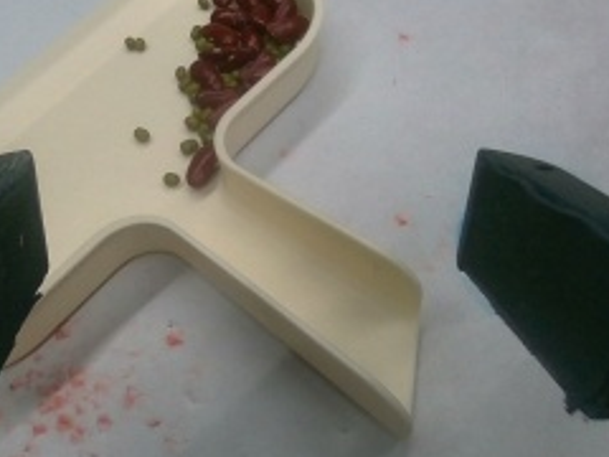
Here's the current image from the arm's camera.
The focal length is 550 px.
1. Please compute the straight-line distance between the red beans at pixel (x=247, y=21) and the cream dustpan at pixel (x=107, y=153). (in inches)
2.6in
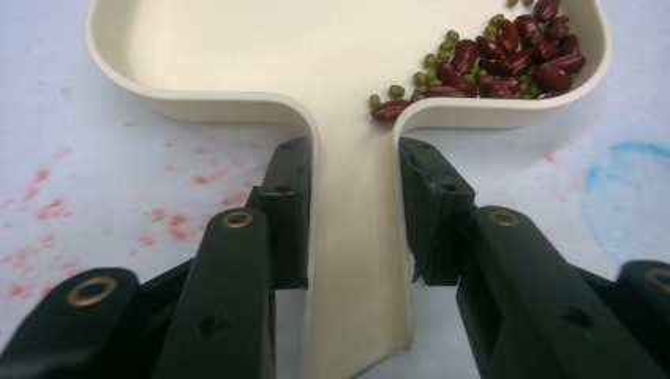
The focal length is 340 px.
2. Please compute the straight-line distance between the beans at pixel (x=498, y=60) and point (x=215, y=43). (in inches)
4.0in
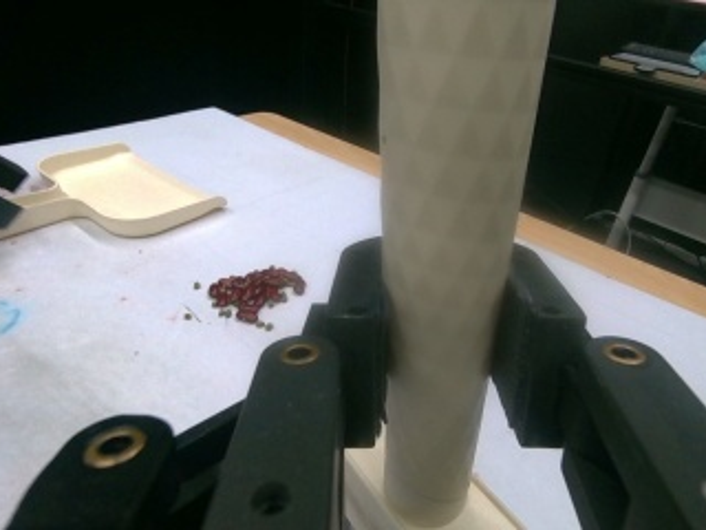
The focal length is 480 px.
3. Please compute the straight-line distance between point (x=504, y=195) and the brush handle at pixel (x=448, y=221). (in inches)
0.4in
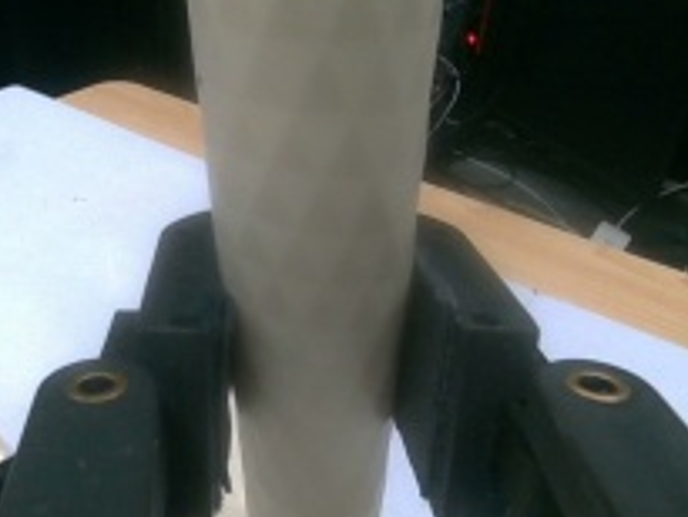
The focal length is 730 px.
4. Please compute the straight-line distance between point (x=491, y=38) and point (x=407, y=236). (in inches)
75.6in
